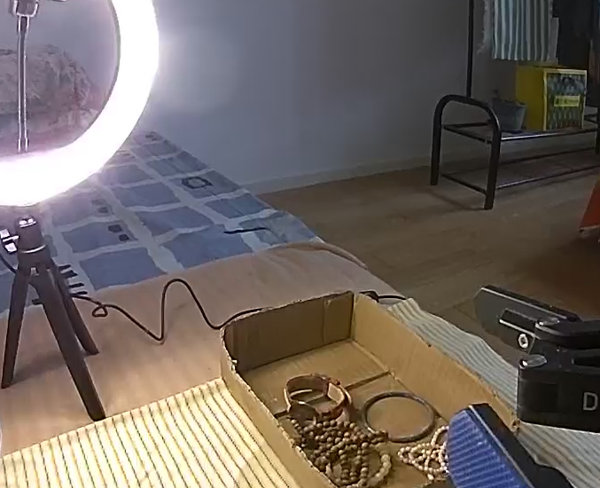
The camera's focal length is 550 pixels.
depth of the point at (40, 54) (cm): 109.0
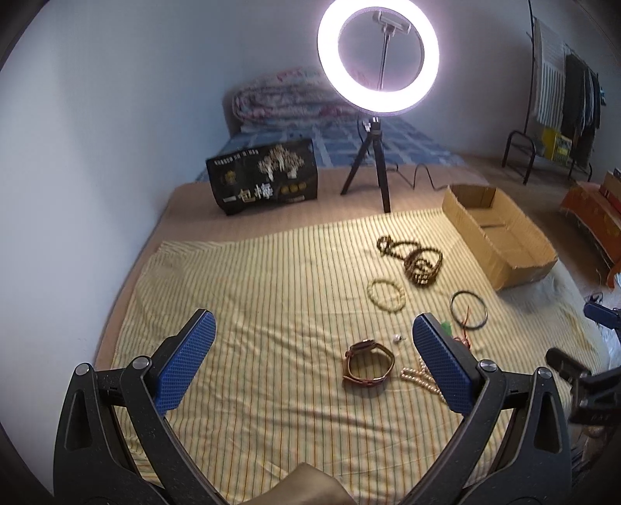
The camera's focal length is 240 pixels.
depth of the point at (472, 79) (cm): 124.2
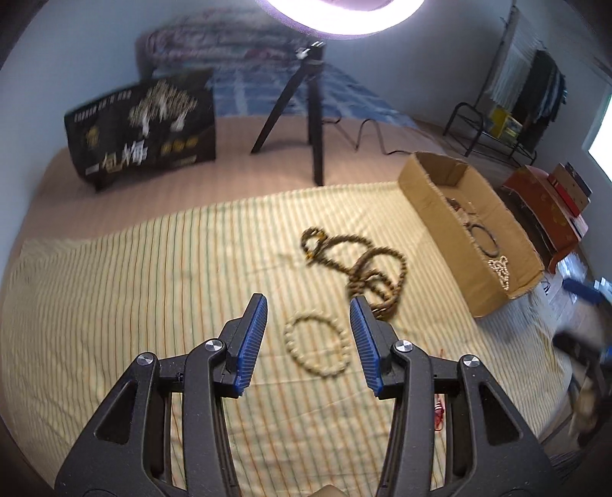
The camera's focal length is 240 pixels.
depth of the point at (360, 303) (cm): 11.0
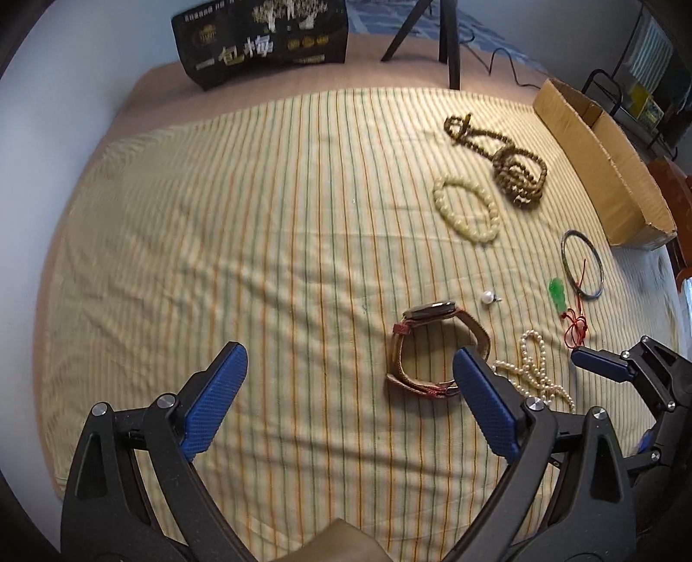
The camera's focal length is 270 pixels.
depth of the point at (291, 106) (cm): 24.5
